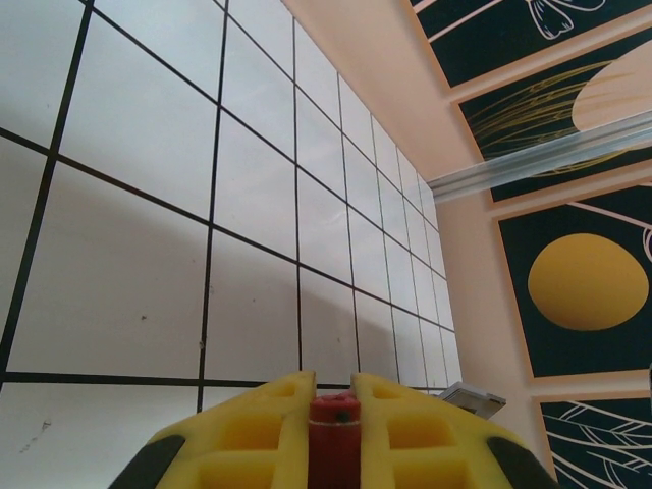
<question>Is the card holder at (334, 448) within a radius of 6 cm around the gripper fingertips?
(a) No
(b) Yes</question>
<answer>(b) Yes</answer>
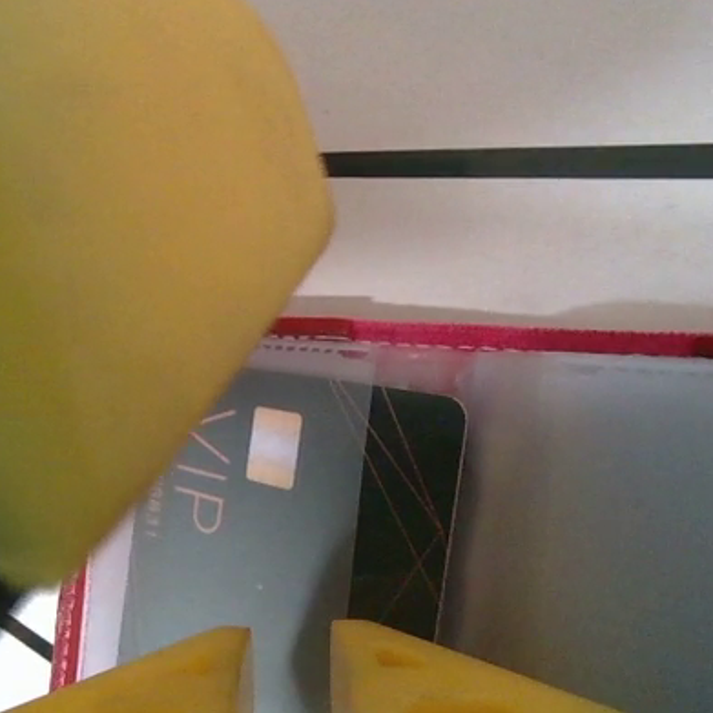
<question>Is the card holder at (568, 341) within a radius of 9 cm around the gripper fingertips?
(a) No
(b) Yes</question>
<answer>(b) Yes</answer>
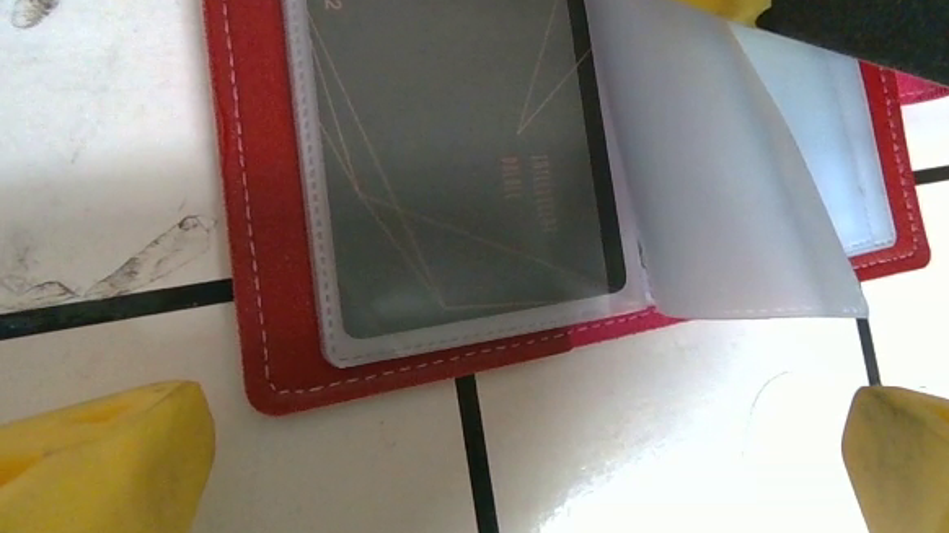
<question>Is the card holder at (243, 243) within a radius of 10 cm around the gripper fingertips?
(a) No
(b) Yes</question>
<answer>(b) Yes</answer>
